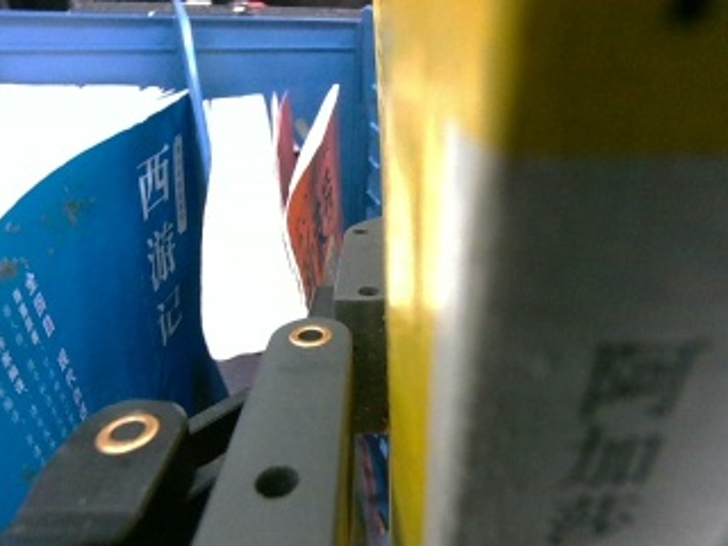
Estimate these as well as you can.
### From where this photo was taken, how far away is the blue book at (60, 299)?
~13.4cm.

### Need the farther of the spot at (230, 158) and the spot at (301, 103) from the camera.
The spot at (301, 103).

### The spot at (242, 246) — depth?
~10.6cm.

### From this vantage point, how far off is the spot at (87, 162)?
~14.7cm.

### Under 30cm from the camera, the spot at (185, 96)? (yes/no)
Yes.

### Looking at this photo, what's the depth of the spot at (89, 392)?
~15.0cm.

